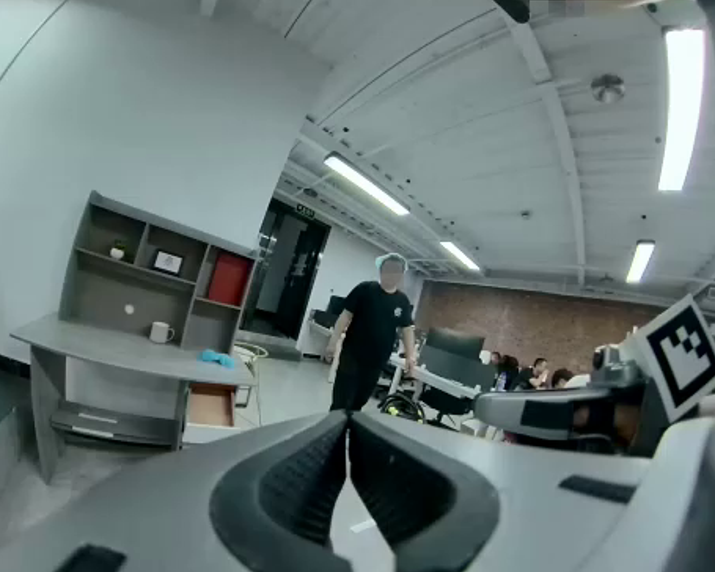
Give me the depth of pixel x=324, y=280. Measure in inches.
approximately 180.3 inches
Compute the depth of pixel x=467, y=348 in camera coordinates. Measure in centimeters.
approximately 214.6 centimeters
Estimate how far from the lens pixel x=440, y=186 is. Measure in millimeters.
approximately 2787 millimeters
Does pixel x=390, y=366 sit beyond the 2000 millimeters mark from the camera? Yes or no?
yes
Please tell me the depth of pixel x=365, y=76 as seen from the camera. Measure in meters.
approximately 1.575 meters
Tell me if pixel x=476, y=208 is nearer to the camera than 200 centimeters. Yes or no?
no
